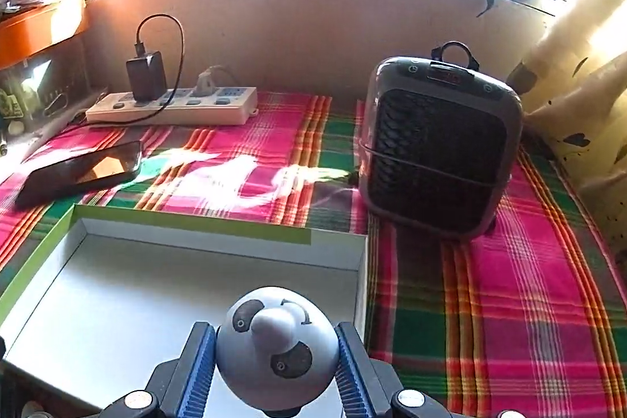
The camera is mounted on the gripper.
Input: What gripper opening do I need for the white rounded gadget located at column 277, row 346?
A: 88 millimeters
B: 40 millimeters
Output: B
Input: What's the as-the-crow-flies distance from the orange tray located at column 0, row 46 to the white rounded gadget located at column 277, row 346?
A: 310 millimeters
B: 611 millimeters
Output: B
Input: Need depth of the dark phone from the camera.
A: 594 millimeters
B: 352 millimeters
C: 1001 millimeters
Output: B
Input: What's the z-distance of the orange tray from the camera?
A: 1362 millimeters
B: 571 millimeters
C: 370 millimeters
D: 882 millimeters
Output: C
